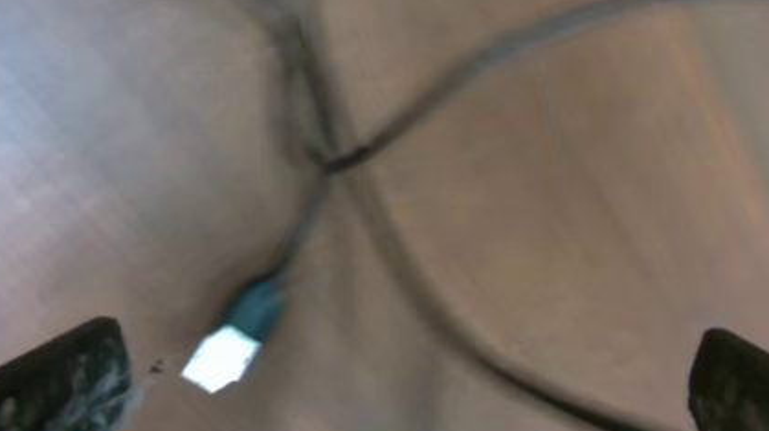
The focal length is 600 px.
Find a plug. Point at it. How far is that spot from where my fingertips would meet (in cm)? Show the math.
Where the fingertips would meet: pixel (411, 355), depth ≈ 9.5 cm
Plug: pixel (226, 351), depth ≈ 18.0 cm
Forward = object depth − fingertip depth = 18.0 − 9.5 = 8.5 cm
Right of the fingertips ≈ -5.7 cm
Down from the fingertips ≈ 2.9 cm
Straight-line distance = √(forward² + right² + down²) = √(8.5² + (-5.7)² + 2.9²) = 10.6 cm
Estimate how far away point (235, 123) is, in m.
0.189
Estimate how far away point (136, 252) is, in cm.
17.1
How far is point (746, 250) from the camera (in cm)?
32.3
